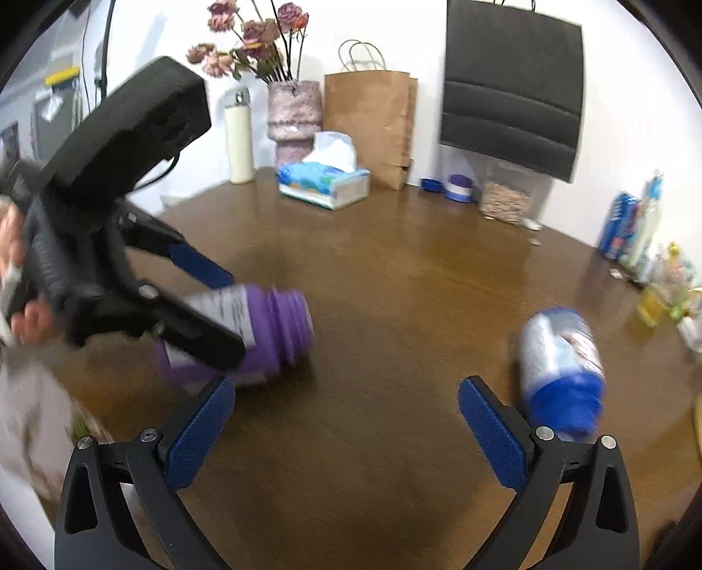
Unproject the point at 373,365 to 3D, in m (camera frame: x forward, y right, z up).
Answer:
(0.198, 0.020, -0.051)

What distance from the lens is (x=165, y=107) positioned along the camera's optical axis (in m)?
0.08

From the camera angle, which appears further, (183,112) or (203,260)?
(203,260)

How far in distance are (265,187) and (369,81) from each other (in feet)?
1.07

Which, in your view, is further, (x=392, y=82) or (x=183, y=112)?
(x=392, y=82)

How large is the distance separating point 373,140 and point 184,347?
54.9 centimetres

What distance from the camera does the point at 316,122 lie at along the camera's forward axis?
1.722 feet

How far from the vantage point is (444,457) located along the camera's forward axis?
0.14 meters

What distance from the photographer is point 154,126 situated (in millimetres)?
83

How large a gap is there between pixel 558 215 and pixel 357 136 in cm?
49.2

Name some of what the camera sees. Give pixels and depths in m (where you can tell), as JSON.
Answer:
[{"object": "brown paper bag", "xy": [373, 127], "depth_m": 0.485}, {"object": "black paper bag", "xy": [511, 91]}, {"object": "blue bottle", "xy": [561, 376], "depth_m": 0.121}, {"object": "purple bottle", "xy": [263, 329], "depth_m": 0.148}, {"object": "tissue box", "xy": [324, 183], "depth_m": 0.402}, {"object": "white flask", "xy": [239, 140], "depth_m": 0.505}]

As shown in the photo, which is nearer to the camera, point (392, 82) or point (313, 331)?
point (313, 331)

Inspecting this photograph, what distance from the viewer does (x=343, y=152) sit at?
41.4 centimetres

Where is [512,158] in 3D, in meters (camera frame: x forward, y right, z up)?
(0.350, 0.280, 0.236)

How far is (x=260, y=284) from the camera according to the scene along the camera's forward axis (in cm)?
27.0

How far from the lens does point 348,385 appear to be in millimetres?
184

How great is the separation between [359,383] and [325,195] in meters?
0.32

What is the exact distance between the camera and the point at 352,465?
5.46 inches
